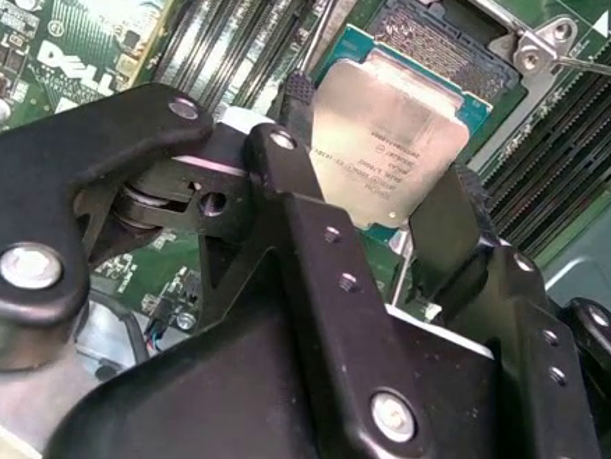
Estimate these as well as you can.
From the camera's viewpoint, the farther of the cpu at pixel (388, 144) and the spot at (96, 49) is the spot at (96, 49).
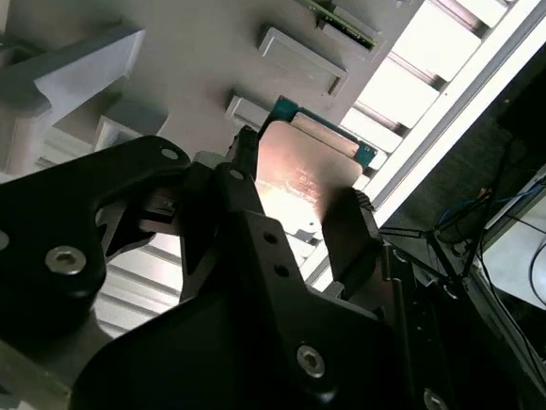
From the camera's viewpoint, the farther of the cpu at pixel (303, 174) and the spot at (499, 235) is the spot at (499, 235).
